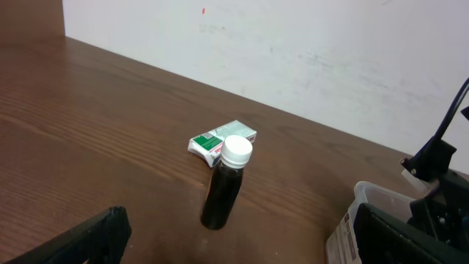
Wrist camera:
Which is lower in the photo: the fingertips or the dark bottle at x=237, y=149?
The fingertips
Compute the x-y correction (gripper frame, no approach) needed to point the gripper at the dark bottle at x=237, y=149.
Right 0.1 cm, then down 4.4 cm
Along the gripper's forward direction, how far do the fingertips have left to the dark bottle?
12.9 cm
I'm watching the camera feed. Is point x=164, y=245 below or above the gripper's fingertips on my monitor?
Below
